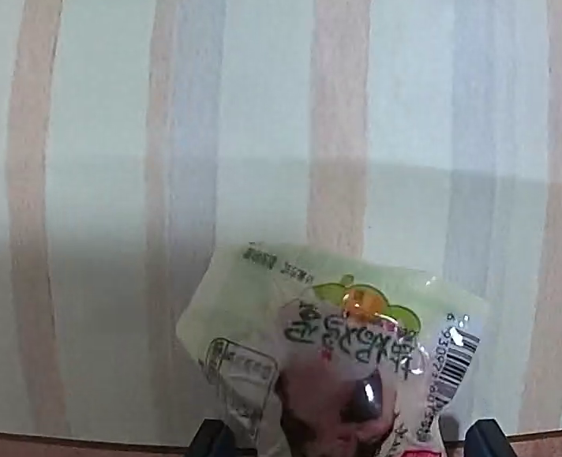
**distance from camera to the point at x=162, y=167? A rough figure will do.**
roughly 10cm

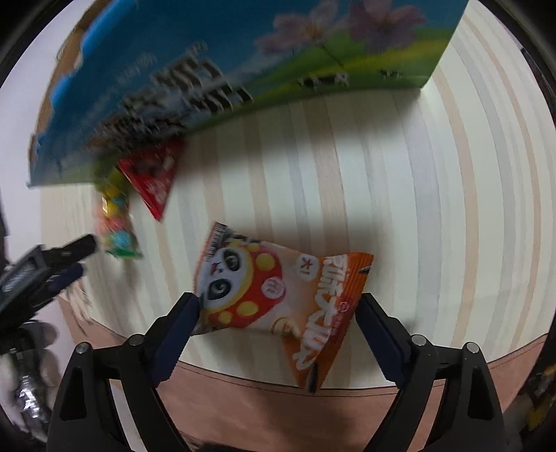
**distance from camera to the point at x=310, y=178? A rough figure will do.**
roughly 13cm

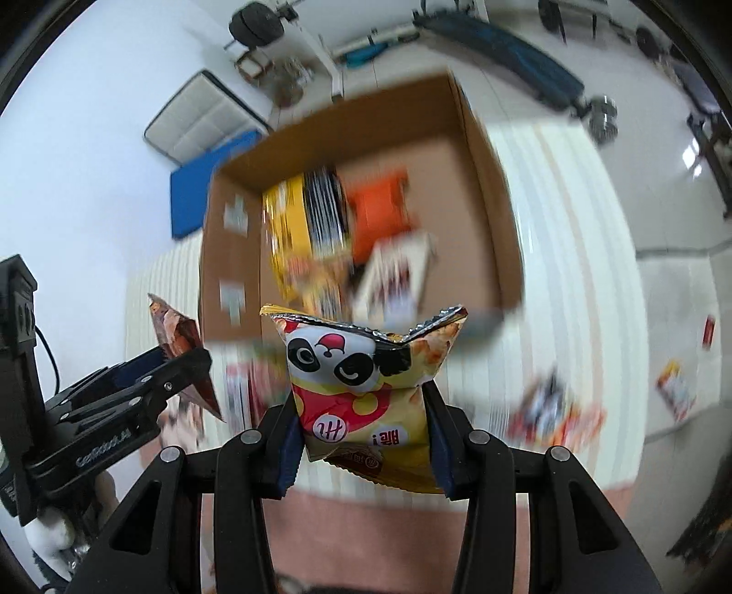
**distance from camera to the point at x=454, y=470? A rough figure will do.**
roughly 6cm

